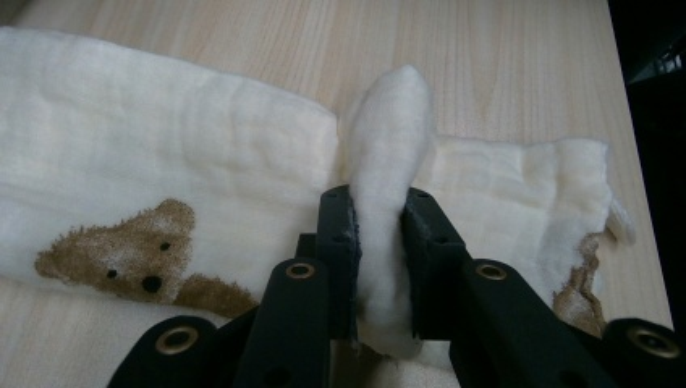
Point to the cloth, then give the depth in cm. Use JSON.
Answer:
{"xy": [387, 122], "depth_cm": 11.3}

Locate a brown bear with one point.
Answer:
[122,259]

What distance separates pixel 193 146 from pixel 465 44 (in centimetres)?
12.4

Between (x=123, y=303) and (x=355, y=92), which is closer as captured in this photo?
(x=123, y=303)

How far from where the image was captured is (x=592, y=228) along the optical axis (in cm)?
10.8

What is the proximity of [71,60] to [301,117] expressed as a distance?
80 mm

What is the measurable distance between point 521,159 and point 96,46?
0.497 feet

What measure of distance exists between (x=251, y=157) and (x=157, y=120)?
3.0 cm

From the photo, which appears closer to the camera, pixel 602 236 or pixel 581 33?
pixel 602 236

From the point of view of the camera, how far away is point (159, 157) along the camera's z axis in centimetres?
10.0

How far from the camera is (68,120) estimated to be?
99 millimetres

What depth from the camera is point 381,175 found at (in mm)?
100

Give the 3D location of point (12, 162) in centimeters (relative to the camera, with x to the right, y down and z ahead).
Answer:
(-8.9, -0.9, 9.4)

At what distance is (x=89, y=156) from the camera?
3.84 inches

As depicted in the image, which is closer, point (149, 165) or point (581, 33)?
point (149, 165)

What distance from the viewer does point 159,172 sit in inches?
3.90

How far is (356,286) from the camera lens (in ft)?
0.277

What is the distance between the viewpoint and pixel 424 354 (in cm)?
8.8

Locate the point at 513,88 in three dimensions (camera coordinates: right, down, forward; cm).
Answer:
(7.3, -4.6, 15.0)
